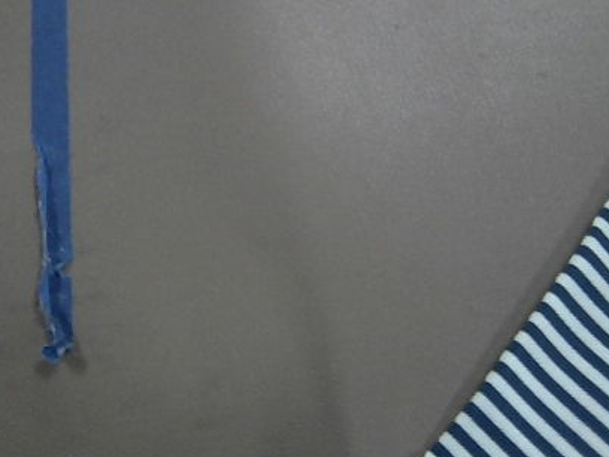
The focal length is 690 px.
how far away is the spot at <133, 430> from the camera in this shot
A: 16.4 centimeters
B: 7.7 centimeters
A
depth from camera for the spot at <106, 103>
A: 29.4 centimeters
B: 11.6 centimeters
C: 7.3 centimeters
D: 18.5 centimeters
D
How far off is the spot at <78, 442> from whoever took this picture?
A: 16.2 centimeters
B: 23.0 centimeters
A
